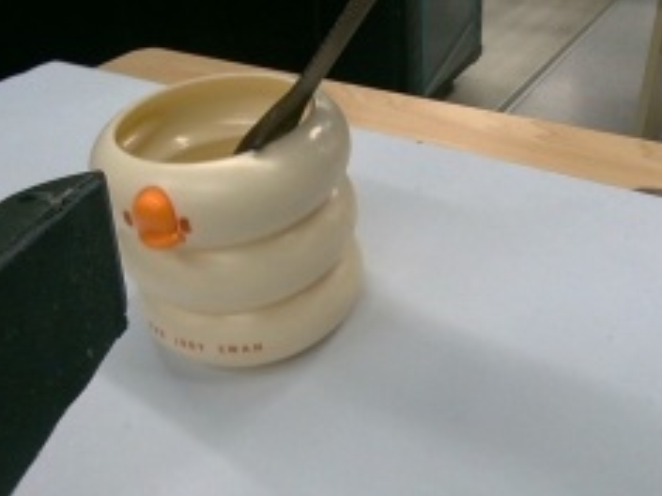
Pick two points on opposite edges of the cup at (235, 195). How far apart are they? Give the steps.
Actual size ≈ 12.7 cm
Edges: (198, 79), (287, 355)
Size in pixels = √((287 − 198)² + (355 − 79)²) = 290 px
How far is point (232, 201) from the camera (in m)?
0.209
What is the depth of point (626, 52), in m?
2.336
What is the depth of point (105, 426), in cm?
24.2
